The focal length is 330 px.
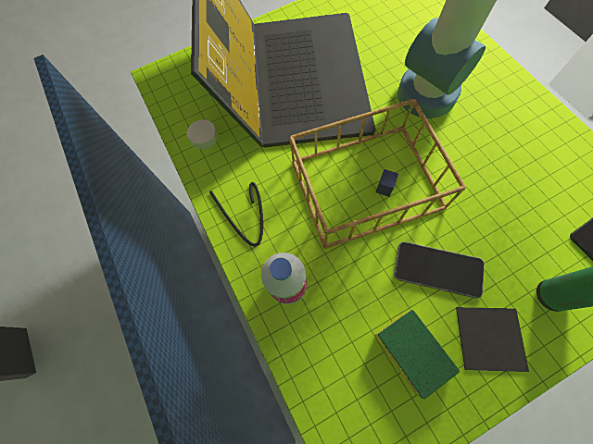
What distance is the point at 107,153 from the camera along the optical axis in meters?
0.75

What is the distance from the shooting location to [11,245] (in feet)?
4.80

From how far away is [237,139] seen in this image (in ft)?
2.29

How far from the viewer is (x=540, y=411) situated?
44.72 inches

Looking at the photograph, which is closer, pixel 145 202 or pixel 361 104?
pixel 361 104

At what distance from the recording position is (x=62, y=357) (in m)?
1.28

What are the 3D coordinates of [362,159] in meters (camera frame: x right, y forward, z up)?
(0.135, 0.666, 0.127)

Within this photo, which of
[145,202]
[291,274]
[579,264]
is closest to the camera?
[291,274]

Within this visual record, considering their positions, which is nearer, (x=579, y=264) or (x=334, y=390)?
(x=334, y=390)

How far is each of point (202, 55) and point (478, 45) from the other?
46.6 centimetres

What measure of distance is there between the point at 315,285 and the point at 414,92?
44.3 cm

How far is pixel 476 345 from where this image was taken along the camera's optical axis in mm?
529

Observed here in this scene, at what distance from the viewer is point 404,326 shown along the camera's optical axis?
20.26 inches

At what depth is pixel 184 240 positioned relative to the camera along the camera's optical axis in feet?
3.51

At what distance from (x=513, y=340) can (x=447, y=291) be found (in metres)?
0.12

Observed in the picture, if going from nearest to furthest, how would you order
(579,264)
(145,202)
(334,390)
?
(334,390) < (579,264) < (145,202)

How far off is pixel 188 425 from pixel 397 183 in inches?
21.18

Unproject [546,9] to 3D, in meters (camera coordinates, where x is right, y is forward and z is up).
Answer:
(1.368, 1.795, 1.165)

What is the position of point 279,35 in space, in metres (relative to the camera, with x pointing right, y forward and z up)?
(-0.041, 0.783, 0.446)

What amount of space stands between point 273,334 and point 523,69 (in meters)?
0.78

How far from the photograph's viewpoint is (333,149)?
2.191 ft

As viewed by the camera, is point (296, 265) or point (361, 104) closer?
point (296, 265)

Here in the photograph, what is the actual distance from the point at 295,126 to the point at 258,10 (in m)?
1.62
